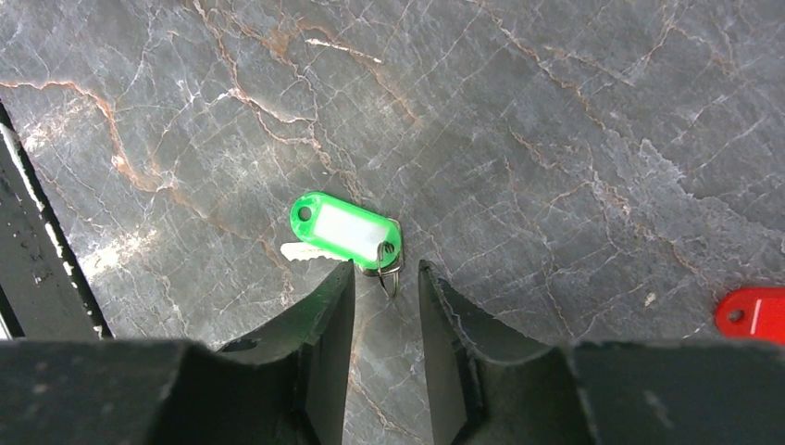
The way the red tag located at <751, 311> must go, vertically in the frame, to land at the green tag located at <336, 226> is up.
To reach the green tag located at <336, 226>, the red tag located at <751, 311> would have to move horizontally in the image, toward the left.
